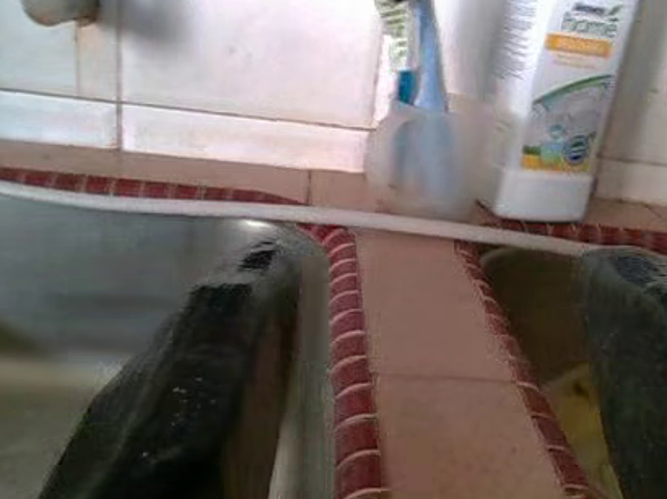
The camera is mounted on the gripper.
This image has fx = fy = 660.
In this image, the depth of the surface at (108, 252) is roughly 43.5 centimetres.
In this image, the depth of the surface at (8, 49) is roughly 47.0 centimetres.
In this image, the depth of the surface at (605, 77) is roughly 40.9 centimetres.
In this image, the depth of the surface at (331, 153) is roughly 50.1 centimetres.
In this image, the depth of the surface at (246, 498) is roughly 7.1 centimetres.
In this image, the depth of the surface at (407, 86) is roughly 38.9 centimetres.
